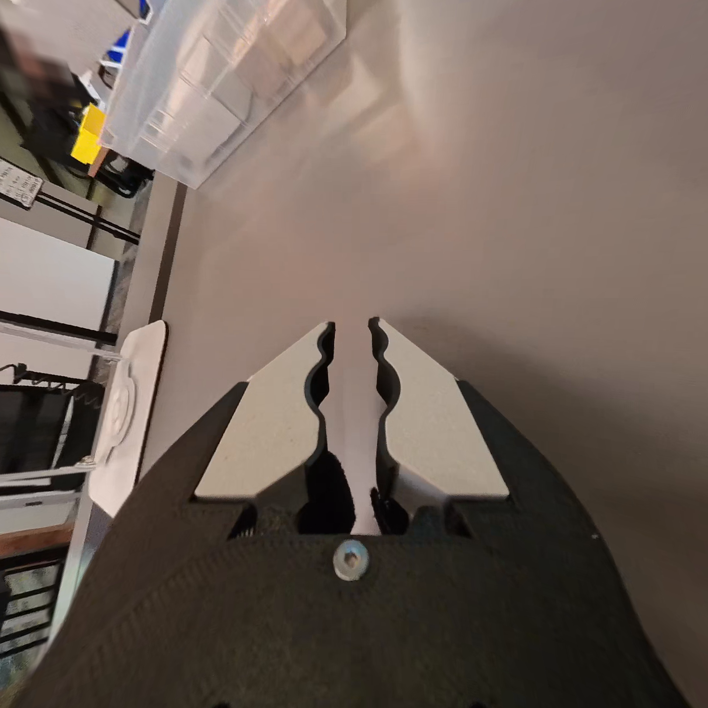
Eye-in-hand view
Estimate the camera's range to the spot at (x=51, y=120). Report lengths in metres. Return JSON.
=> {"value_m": 1.93}
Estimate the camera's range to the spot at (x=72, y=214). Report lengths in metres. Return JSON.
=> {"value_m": 1.50}
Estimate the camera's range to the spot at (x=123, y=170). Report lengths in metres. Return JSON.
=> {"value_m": 2.29}
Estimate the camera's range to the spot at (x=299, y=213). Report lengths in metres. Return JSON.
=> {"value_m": 0.24}
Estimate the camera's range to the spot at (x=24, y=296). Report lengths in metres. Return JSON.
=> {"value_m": 3.26}
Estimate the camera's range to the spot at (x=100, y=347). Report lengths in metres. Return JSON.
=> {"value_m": 3.69}
